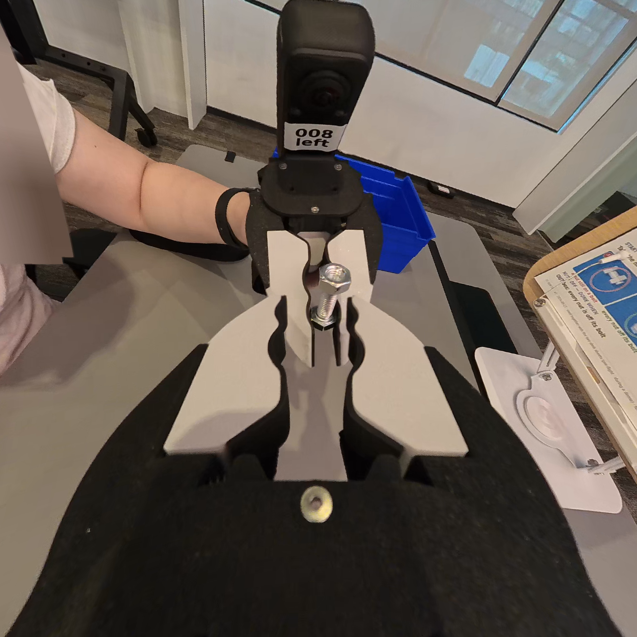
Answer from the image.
depth from camera for the spot at (254, 67)
(in inches)
83.9
depth from camera for the spot at (476, 298)
(in inches)
21.8
depth from camera for the spot at (367, 287)
(in inches)
6.9
depth from camera for the spot at (322, 307)
(in inches)
6.3
